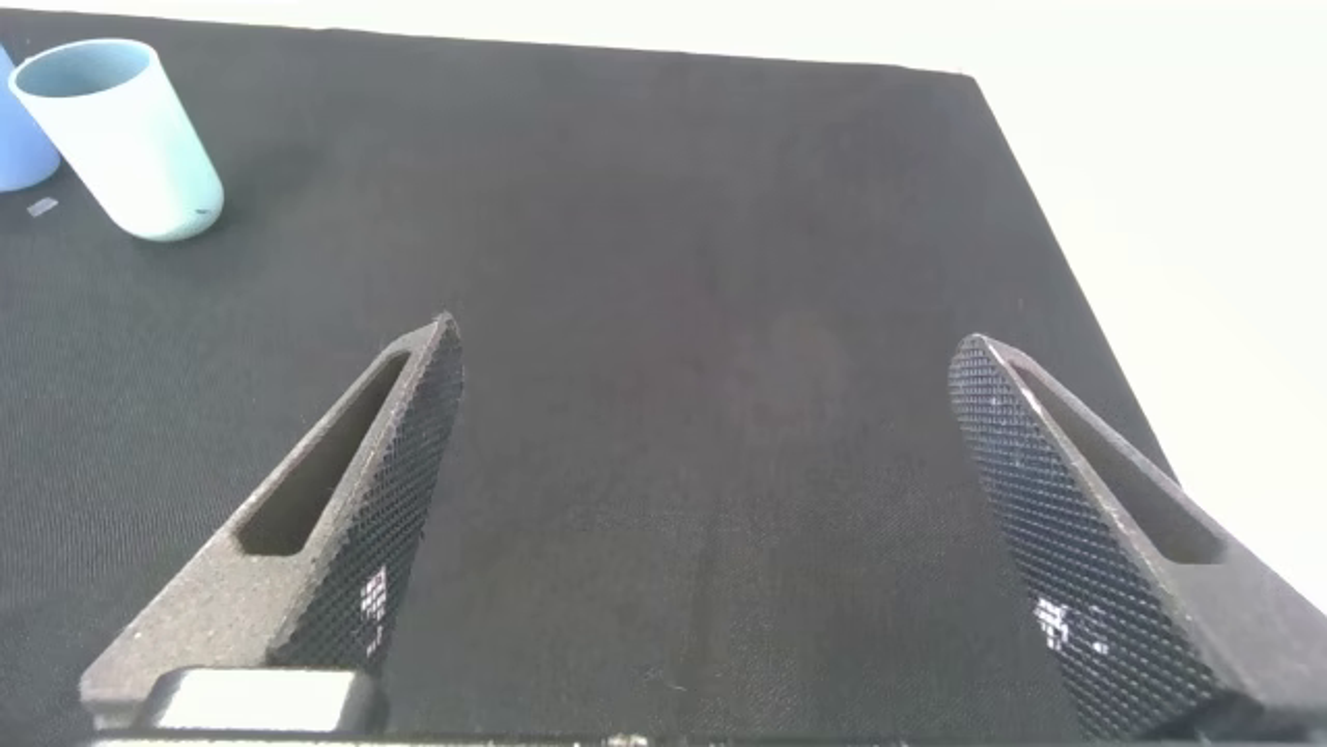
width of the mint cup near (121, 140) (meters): 0.074
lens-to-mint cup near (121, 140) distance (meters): 0.378
